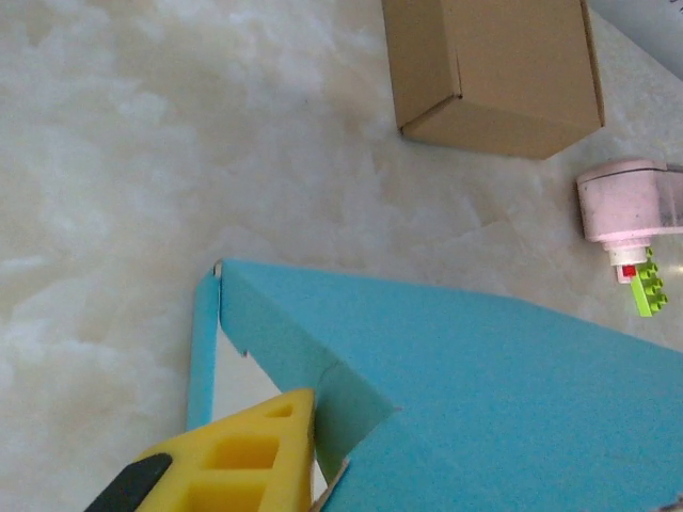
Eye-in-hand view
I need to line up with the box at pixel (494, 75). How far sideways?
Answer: right: 9.2cm
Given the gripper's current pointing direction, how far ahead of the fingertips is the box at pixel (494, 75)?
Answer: 19.8cm
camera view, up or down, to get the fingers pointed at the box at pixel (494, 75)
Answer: up
